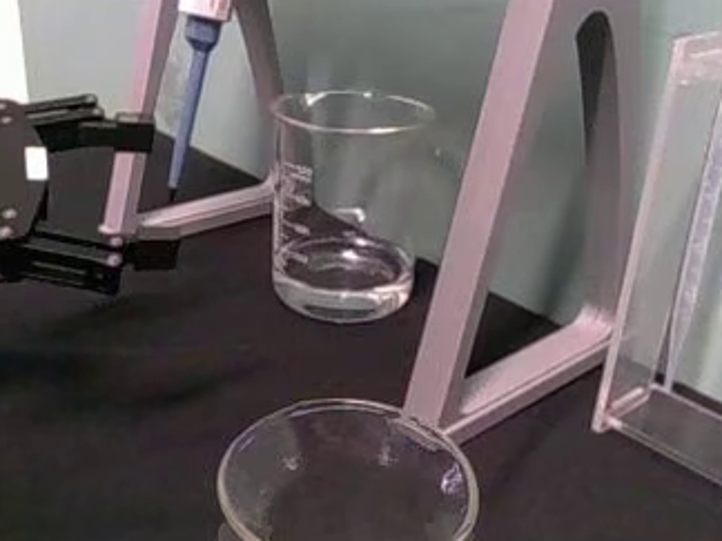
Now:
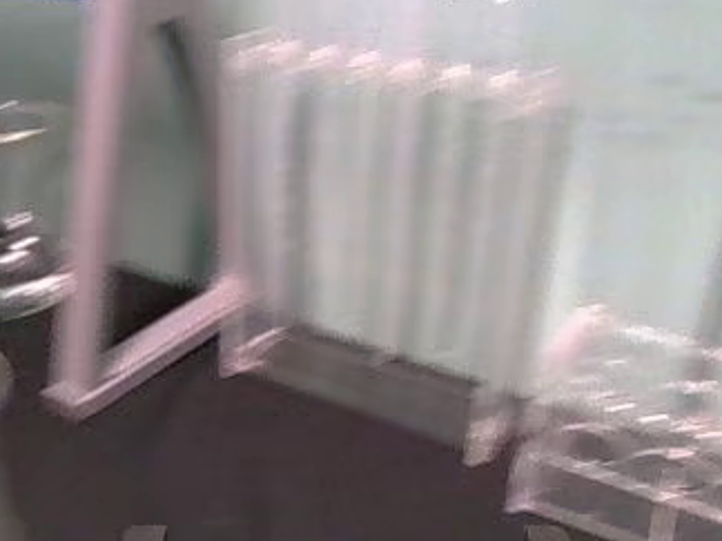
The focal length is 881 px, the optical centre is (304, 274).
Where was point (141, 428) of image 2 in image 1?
[498, 483]
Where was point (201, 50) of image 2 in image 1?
[626, 50]
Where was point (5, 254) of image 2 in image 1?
[343, 252]
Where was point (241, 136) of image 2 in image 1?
[670, 158]
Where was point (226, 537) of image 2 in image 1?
out of view
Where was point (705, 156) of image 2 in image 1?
out of view
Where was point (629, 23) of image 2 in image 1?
out of view
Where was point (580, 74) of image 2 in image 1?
out of view
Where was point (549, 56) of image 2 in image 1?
out of view
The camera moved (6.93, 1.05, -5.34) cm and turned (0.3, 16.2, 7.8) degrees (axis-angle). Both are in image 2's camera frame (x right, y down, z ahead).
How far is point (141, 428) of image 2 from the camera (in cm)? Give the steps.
Match in image 1: (498, 483)
Lens distortion: small
Without the rotation = (498, 483) rotated by (-0.3, -16.2, -7.8) degrees = (273, 472)
Shift in x = 273 − 141 = 132 px
Pixels from centre = 273 − 304 = -31 px
Depth = (focal length × move right − pixels from centre × move ahead) / shift = (881 × 6.93 − (-31) × (-5.34)) / 132 = (6105.33 − 165.54) / 132 = 5939.79 / 132 = 45.0 cm
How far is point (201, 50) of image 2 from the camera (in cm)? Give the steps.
Match in image 1: (626, 50)
Lens distortion: small
Without the rotation = (626, 50) rotated by (-0.3, -16.2, -7.8) degrees = (334, 44)
Shift in x = 334 − 201 = 133 px
Pixels from centre = 334 − 304 = 30 px
Depth = (focal length × move right − pixels from centre × move ahead) / shift = (881 × 6.93 − 30 × (-5.34)) / 133 = (6105.33 − (-160.2)) / 133 = 6265.53 / 133 = 47.1 cm
